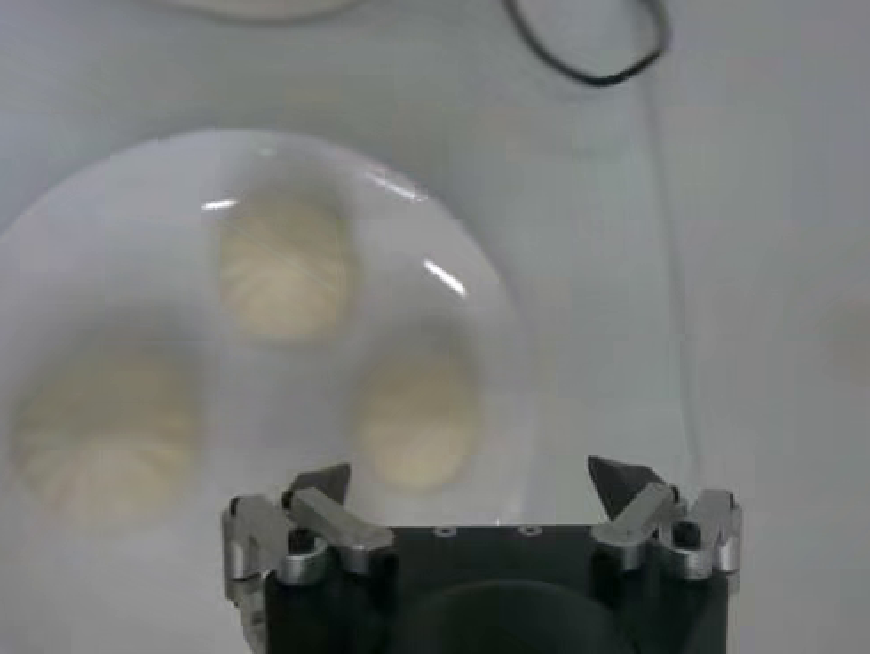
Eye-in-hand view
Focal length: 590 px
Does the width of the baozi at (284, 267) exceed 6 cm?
yes

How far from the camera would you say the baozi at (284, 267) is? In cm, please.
~33.8 cm

